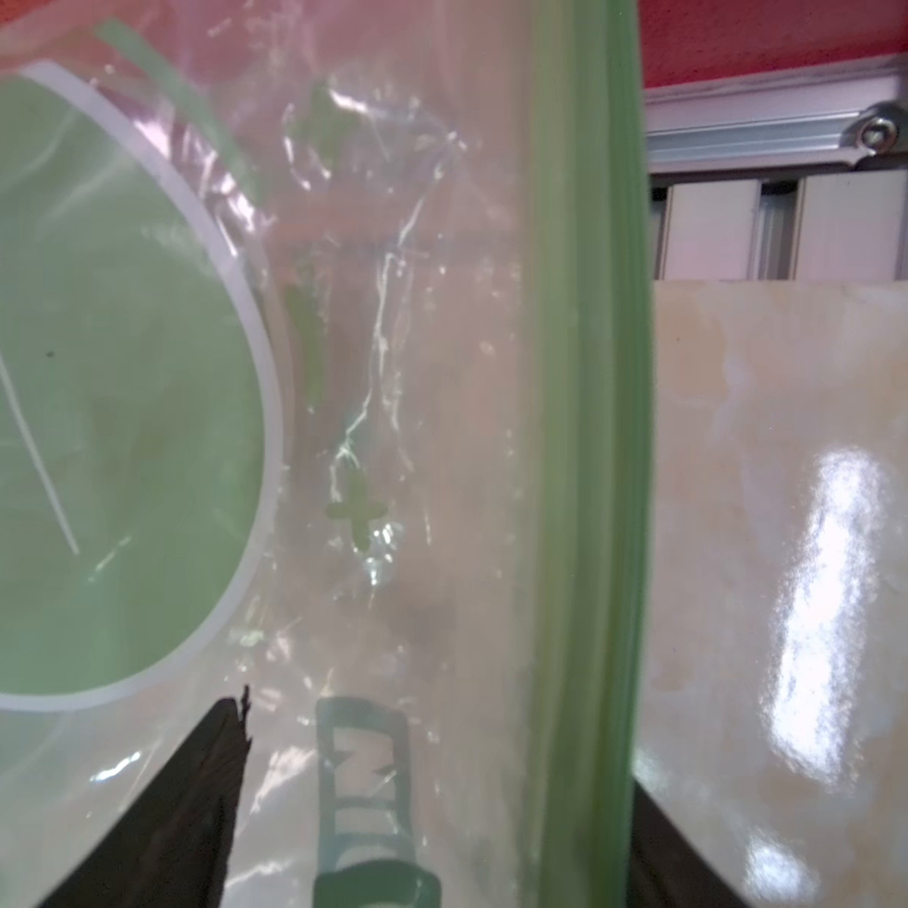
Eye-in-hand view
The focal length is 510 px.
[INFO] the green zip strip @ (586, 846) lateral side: right
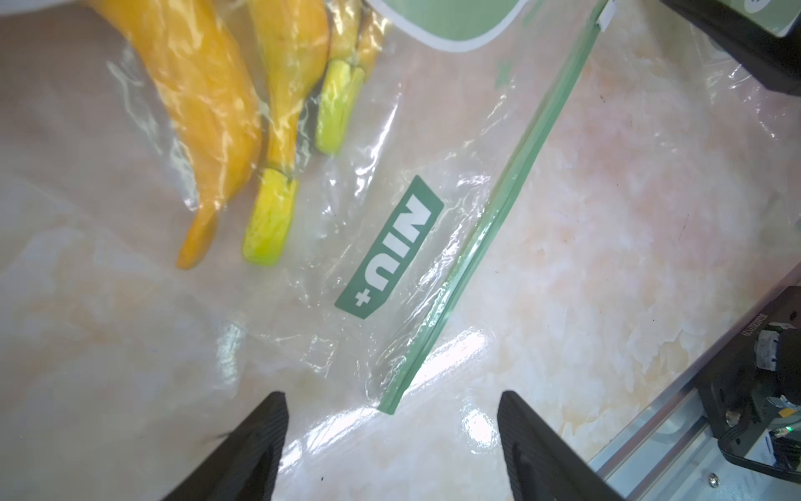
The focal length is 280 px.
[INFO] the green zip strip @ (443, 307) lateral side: right
